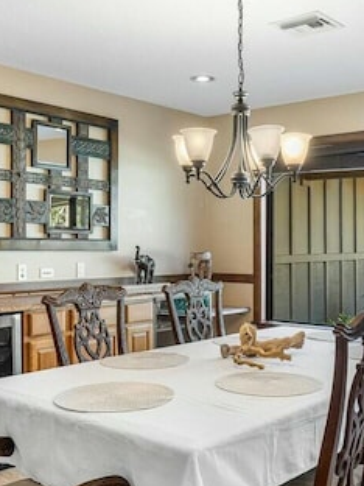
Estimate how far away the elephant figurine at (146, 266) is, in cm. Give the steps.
Edge pixels: (138, 245), (138, 283)
Physical size ~ 30.2 cm
Apparent size = 283 - 245 = 38 px
Focal length ~ 640 px
Depth = focal length * physical size / apparent size = 640 * 30.2 / 38 = 508.6 cm
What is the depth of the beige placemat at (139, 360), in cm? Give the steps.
Edge pixels: (101, 360), (188, 360)
Physical size ~ 37.5 cm
Apparent size = 188 - 101 = 87 px
Depth = focal length * physical size / apparent size = 640 * 37.5 / 87 = 275.9 cm
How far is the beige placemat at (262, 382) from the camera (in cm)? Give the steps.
Edge pixels: (215, 383), (322, 384)
Physical size ~ 38.9 cm
Apparent size = sqrt((322 - 215)**2 + (384 - 383)**2) = 107 px
Depth = focal length * physical size / apparent size = 640 * 38.9 / 107 = 232.7 cm
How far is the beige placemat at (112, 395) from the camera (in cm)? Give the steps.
Edge pixels: (54, 397), (174, 397)
Physical size ~ 39.3 cm
Apparent size = 174 - 54 = 120 px
Depth = focal length * physical size / apparent size = 640 * 39.3 / 120 = 209.6 cm
